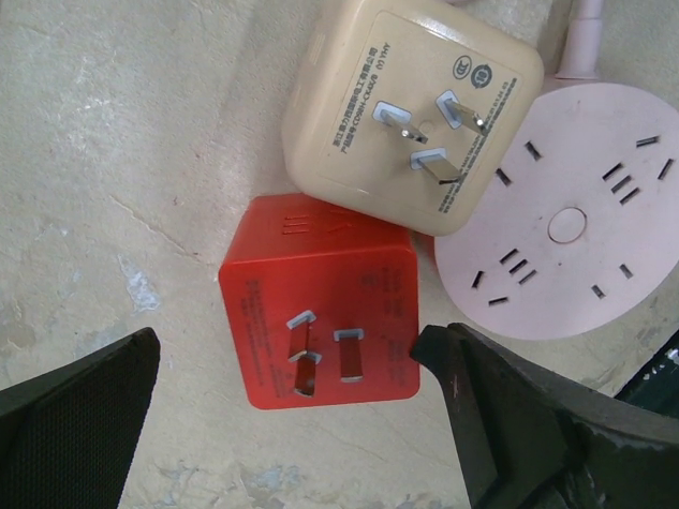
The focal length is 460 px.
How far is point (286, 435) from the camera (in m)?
0.25
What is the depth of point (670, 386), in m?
0.24
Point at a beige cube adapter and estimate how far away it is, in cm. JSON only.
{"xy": [417, 85], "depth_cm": 11.5}
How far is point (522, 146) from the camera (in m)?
0.15
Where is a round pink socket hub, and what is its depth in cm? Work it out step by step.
Location: (570, 243)
Edge pixels: (496, 332), (664, 101)
Size in the image = √((664 - 496)² + (332 - 101)²) = 286 px
Actual size ≈ 10.0 cm
Distance = focal length × actual size / size in the image = 460 × 10.0 / 286 = 16.1 cm
